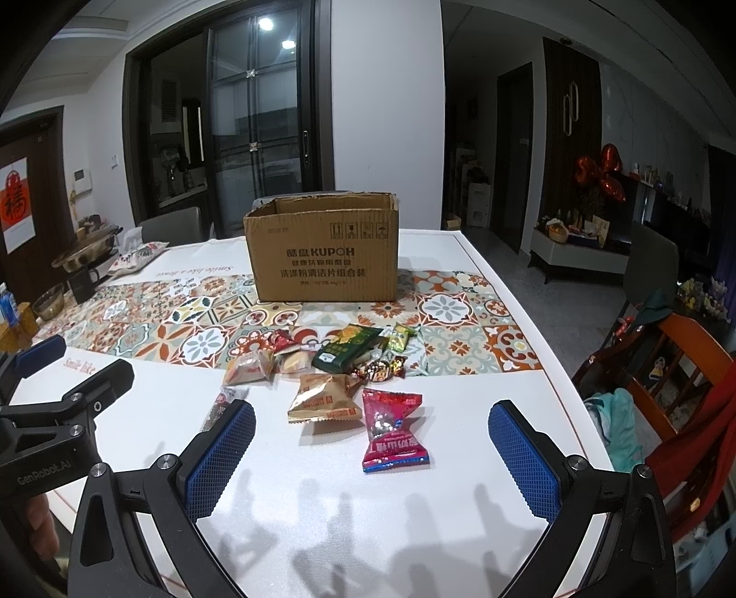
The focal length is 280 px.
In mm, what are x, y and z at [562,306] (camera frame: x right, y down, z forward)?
(1450, -79, 1807)

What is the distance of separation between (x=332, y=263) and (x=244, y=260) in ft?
1.140

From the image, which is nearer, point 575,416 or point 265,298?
point 575,416

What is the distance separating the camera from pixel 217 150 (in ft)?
4.514

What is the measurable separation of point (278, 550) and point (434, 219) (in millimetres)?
1623

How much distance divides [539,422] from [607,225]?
265.0 centimetres

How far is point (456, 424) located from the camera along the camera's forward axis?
0.261 m

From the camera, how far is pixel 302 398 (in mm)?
247

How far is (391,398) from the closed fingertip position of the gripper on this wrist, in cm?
13.5

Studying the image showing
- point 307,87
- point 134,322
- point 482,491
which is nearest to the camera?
point 482,491

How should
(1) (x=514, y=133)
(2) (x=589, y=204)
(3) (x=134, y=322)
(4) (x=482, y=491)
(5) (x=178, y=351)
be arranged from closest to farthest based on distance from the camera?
(4) (x=482, y=491)
(5) (x=178, y=351)
(3) (x=134, y=322)
(2) (x=589, y=204)
(1) (x=514, y=133)

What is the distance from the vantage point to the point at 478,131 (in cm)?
314.0

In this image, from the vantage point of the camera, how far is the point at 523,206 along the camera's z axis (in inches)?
97.14

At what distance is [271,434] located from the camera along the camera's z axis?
253 millimetres

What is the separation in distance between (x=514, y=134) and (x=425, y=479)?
3453 mm

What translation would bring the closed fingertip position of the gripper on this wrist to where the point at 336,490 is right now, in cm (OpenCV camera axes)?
(-3.1, 11.1, 7.8)

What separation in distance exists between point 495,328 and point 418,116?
53.07 inches

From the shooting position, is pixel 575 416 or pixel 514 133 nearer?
pixel 575 416

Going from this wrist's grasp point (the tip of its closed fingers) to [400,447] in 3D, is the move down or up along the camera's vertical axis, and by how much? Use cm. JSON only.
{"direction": "down", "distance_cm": 7.6}

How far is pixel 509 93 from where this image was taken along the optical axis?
2.193m

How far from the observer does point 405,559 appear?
155 mm

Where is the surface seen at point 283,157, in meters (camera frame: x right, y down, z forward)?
(-0.528, -0.949, 1.434)

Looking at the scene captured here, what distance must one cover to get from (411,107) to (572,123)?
1.677 meters

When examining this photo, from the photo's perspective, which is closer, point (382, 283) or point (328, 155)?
point (382, 283)

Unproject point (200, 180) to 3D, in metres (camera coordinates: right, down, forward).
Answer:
(-2.168, -1.727, 2.809)

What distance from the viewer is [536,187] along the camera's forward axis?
212.6 centimetres

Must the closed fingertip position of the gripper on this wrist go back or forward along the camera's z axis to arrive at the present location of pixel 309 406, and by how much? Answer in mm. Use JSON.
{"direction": "forward", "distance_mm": 115}
